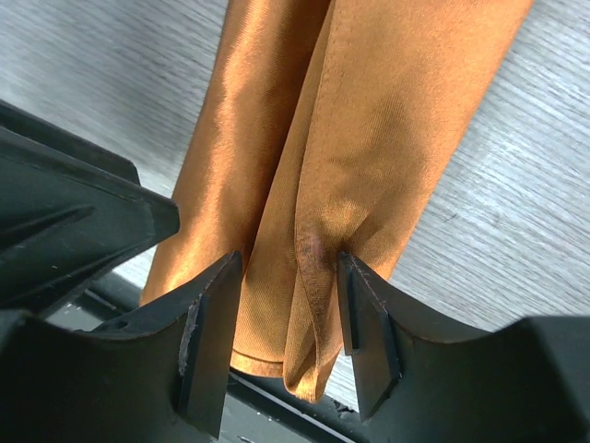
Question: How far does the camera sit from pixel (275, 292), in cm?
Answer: It's 15.1cm away.

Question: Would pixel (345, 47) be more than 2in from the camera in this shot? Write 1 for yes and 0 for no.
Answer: 1

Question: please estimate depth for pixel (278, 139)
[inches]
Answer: It's 5.3in away.

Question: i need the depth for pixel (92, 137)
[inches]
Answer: Pixel (92, 137) sits about 6.8in away.

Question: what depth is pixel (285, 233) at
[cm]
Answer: It's 14.1cm away.

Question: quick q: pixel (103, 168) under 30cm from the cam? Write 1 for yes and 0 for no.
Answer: 1

